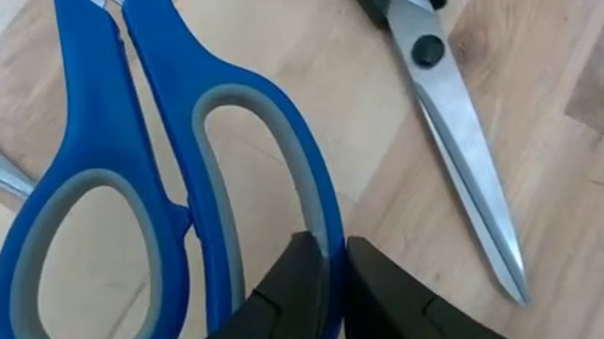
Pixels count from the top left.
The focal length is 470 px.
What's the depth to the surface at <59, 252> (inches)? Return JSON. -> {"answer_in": 5.6}
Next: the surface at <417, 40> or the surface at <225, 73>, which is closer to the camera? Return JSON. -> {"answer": "surface at <225, 73>"}
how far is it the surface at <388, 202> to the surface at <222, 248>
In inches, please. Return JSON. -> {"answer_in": 2.5}
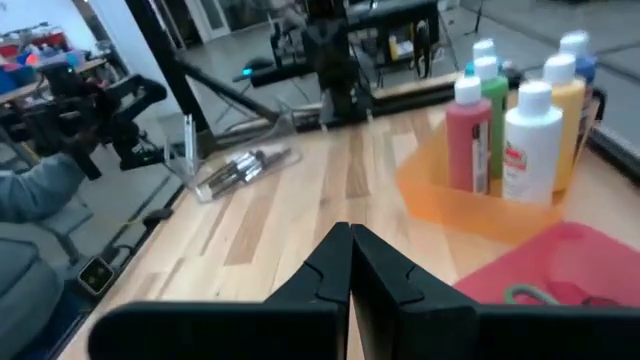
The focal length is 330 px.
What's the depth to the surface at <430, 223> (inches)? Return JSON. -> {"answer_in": 16.9}
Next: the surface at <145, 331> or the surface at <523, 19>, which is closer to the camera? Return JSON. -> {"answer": "surface at <145, 331>"}
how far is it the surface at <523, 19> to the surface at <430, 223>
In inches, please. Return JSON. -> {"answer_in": 181.7}
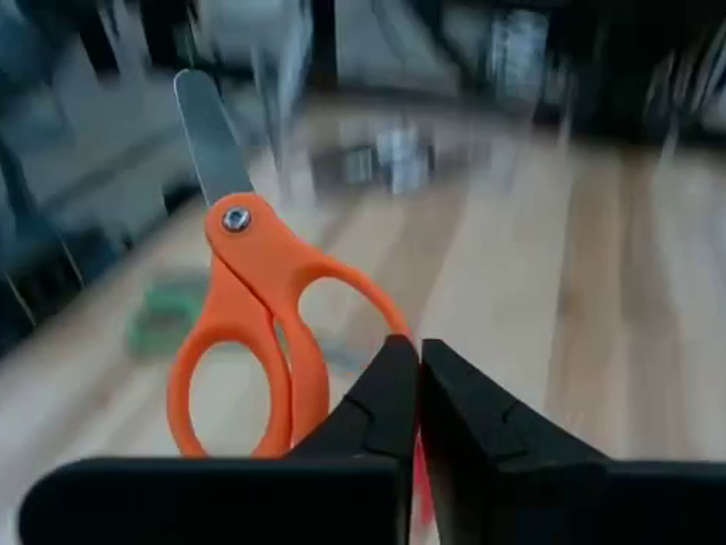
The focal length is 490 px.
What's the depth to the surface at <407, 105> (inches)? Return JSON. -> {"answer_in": 24.1}
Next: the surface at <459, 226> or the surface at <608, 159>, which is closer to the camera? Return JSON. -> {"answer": "surface at <459, 226>"}
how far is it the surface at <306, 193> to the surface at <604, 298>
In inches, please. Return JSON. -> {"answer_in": 10.5}
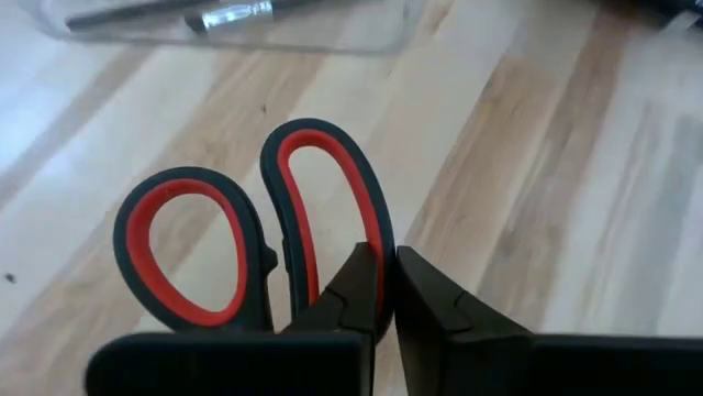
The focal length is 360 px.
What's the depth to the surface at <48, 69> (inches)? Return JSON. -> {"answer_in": 8.0}
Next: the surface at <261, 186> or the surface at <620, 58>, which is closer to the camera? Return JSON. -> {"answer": "surface at <261, 186>"}
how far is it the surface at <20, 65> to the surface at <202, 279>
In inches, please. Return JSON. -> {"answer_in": 6.6}
